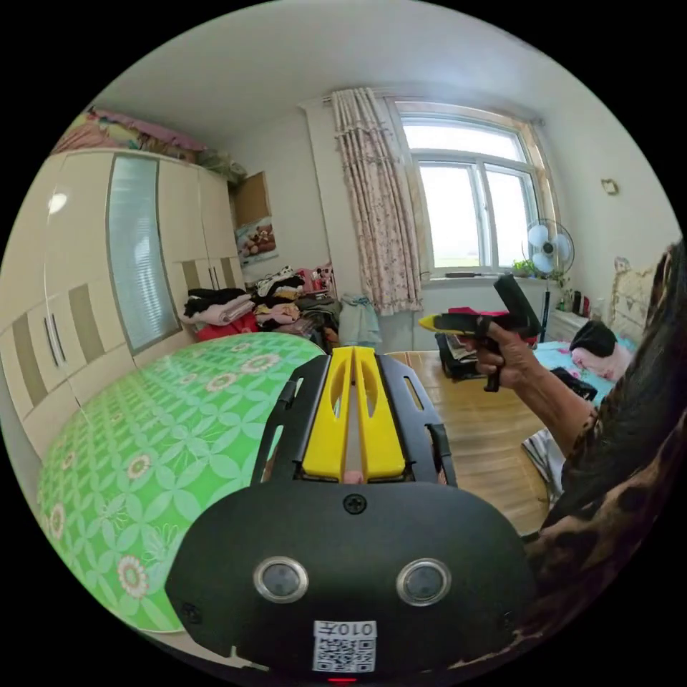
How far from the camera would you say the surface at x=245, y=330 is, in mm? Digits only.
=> 1593
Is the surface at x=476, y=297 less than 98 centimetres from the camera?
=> no
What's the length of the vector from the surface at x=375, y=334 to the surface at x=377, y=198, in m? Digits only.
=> 1.345
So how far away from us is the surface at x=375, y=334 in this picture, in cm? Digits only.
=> 183.3
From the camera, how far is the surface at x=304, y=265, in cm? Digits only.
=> 223.6
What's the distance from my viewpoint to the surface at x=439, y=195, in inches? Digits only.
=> 72.4
